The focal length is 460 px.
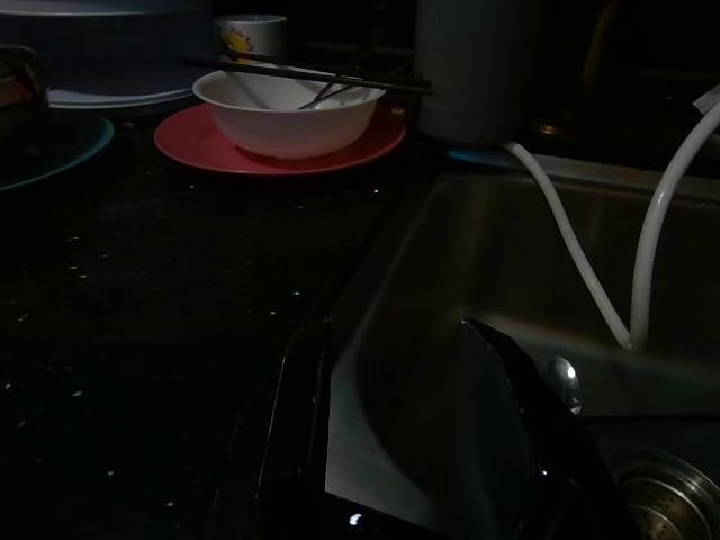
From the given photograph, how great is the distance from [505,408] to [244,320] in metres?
0.164

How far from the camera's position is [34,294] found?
0.235 meters

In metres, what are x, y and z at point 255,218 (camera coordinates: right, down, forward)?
(-0.069, -0.030, 0.309)

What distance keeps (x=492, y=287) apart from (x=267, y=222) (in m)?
0.285

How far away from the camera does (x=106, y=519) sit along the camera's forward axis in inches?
5.62

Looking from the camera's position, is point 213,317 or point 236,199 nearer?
point 213,317

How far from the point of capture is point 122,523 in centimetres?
14.2

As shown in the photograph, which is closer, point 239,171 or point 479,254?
point 239,171

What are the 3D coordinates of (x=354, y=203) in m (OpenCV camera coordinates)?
(-0.002, -0.044, 0.334)

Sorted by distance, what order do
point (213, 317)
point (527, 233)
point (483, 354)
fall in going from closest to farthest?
point (483, 354), point (213, 317), point (527, 233)

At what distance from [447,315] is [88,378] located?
375mm

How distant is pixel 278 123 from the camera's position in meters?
0.330

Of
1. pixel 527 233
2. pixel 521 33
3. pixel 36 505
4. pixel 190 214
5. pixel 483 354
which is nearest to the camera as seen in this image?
pixel 483 354

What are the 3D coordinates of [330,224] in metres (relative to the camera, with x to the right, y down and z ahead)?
(-0.018, -0.026, 0.307)

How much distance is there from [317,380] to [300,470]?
0.061 ft

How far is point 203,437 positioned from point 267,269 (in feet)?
0.363

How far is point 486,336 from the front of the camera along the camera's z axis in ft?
0.322

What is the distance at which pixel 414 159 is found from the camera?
1.337ft

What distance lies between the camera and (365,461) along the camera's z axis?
18.3 centimetres

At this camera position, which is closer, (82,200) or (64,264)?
(64,264)

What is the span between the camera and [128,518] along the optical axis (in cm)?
14.3

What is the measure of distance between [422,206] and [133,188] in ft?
0.762

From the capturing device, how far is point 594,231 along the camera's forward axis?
449 millimetres
